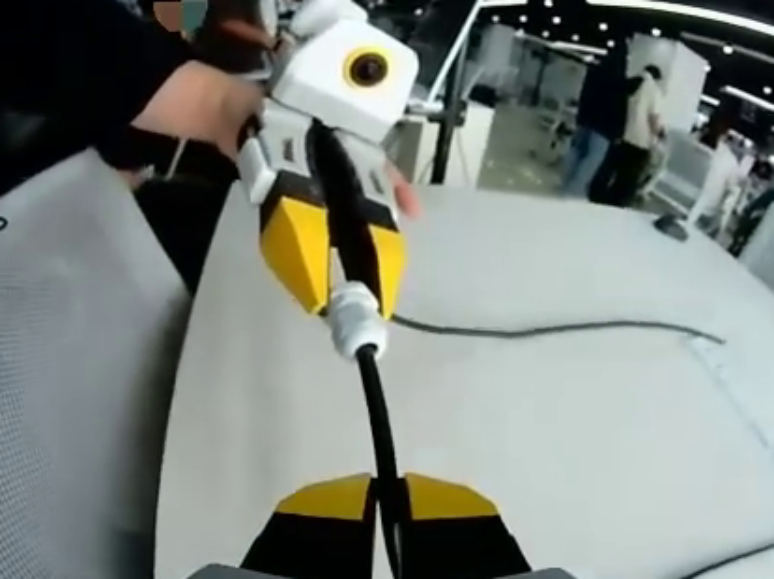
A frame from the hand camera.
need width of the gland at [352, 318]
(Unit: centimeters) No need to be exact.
2
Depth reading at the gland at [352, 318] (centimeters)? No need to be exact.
15
